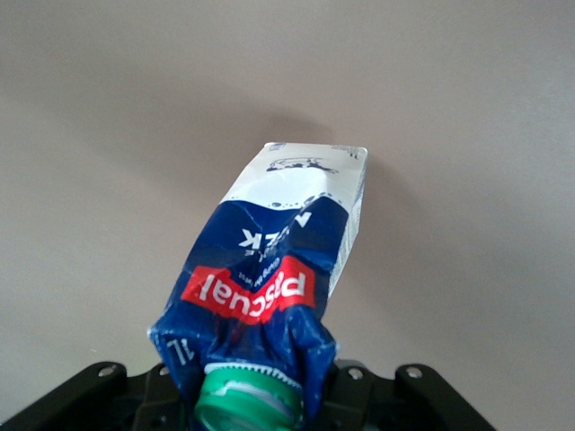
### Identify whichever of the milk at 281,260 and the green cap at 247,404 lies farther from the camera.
I think the milk.

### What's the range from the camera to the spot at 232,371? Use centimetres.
Maybe 9.8 cm.

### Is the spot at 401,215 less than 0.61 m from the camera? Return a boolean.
true

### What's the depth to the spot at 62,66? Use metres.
Looks like 0.315 m.

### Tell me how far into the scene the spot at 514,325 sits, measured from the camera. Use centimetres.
I'd say 33.2 cm.

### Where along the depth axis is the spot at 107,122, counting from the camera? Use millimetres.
The depth is 329 mm.

